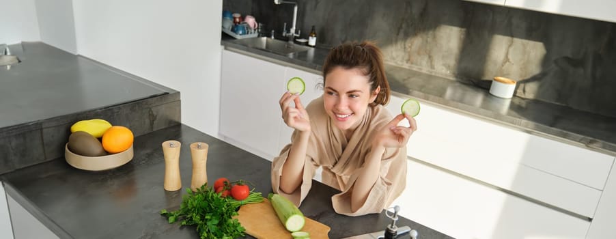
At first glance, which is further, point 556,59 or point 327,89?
point 556,59

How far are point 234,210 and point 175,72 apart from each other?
6.03 feet

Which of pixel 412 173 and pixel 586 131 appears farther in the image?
pixel 412 173

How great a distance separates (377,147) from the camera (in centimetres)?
124

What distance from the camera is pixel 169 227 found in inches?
42.4

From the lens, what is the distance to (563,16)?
7.70 ft

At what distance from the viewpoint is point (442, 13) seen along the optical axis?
2.69m

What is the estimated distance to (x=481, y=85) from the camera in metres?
2.65

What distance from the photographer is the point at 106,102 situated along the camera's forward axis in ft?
5.14

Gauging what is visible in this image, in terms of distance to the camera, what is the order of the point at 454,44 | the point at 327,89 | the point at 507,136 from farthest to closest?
1. the point at 454,44
2. the point at 507,136
3. the point at 327,89

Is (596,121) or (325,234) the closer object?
(325,234)

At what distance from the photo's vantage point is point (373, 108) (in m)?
1.45

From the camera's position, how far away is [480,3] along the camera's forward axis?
8.32 feet

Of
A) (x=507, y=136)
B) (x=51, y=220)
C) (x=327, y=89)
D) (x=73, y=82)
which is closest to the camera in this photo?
(x=51, y=220)

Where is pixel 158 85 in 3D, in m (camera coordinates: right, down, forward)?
(-0.63, -0.15, 1.81)

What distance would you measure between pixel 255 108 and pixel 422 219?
4.39 feet

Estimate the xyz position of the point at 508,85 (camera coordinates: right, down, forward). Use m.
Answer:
(1.14, -0.19, 2.43)

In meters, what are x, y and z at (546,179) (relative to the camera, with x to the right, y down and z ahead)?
(1.17, 0.29, 2.09)

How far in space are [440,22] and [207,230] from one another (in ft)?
7.19

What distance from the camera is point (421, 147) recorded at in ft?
7.89

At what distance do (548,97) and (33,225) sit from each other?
2572mm

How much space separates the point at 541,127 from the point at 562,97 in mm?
544

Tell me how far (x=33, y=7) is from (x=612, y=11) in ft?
9.73
